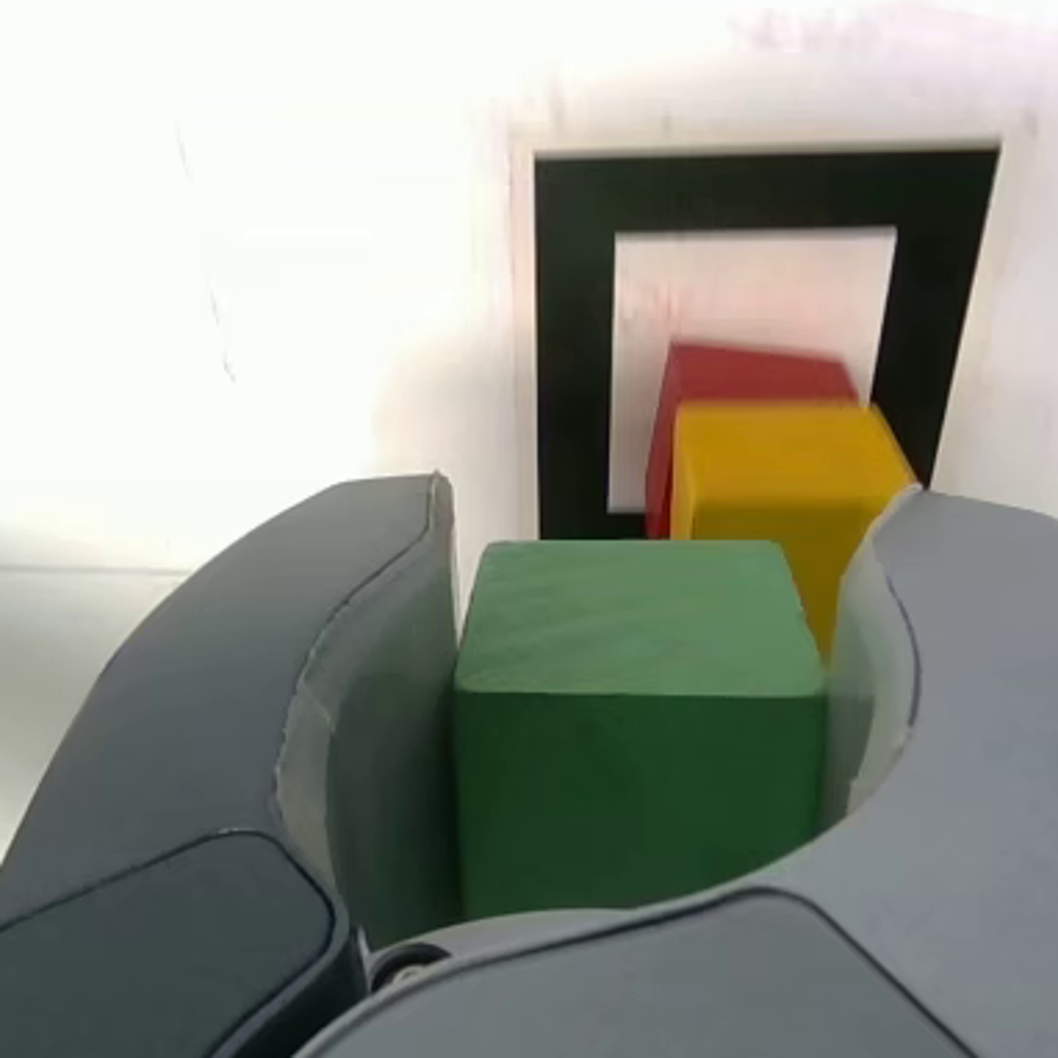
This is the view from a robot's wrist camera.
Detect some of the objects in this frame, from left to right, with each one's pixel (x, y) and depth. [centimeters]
red cube: [693, 372]; 24.4 cm
yellow cube: [807, 477]; 19.4 cm

